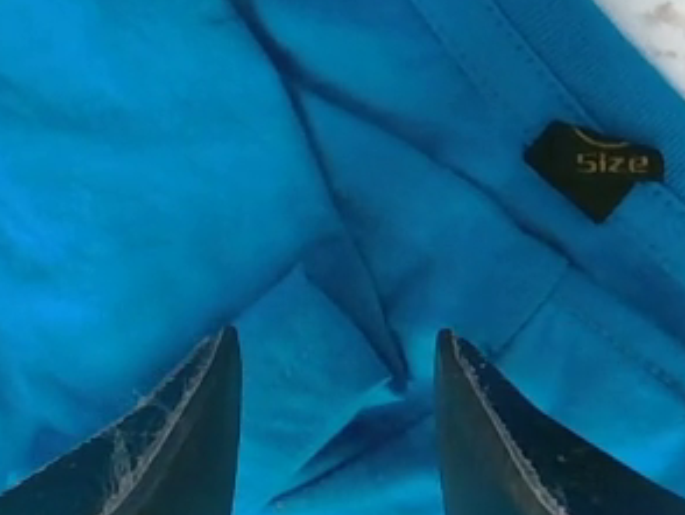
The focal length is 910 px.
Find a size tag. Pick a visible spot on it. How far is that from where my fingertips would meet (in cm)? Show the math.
Where the fingertips would meet: at (335, 358), depth ~ 14.9 cm
Size tag: at (592, 168), depth ~ 14.0 cm
Ahead = object depth - fingertip depth = 14.0 - 14.9 = -0.9 cm
Right of the fingertips ~ 4.0 cm
Down from the fingertips ~ -3.0 cm
Distance = sqrt(ahead**2 + right**2 + down**2) = sqrt((-0.9)**2 + 4.0**2 + (-3.0)**2) = 5.1 cm
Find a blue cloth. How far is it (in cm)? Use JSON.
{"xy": [136, 17], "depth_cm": 15.3}
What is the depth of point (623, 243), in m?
0.147
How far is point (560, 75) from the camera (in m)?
0.139
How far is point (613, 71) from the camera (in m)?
0.137
